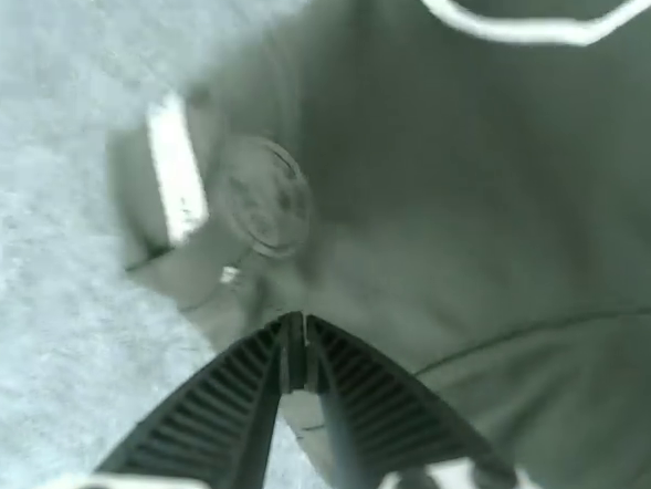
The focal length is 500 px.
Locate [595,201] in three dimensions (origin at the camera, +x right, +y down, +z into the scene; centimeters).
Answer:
(8.3, -1.3, 15.3)

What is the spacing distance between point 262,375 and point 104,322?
0.357 ft

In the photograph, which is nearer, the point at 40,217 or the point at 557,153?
the point at 557,153

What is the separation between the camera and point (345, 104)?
159 millimetres

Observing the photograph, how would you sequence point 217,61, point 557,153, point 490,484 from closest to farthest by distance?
point 490,484 → point 557,153 → point 217,61

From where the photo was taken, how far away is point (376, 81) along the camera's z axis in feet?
0.511

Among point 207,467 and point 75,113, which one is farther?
point 75,113

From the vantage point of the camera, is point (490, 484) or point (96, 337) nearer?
point (490, 484)

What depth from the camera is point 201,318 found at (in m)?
0.177

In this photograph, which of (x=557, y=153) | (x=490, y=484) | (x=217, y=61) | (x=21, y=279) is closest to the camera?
(x=490, y=484)

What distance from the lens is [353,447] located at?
0.286ft

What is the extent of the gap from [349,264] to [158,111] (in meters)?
0.087

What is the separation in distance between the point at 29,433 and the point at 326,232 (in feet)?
0.482

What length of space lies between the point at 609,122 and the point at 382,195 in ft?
0.231

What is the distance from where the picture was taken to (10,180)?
0.190m

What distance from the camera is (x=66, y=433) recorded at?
0.652 feet

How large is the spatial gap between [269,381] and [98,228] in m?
0.112

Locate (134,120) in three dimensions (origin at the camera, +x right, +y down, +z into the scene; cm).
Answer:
(-6.9, -4.5, 18.1)

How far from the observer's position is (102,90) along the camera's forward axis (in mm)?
182

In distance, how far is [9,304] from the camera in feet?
0.641

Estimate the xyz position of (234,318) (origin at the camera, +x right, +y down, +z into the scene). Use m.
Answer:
(-0.030, 0.025, 0.168)

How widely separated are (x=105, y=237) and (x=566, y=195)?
0.523 ft

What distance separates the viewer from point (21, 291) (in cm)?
19.4
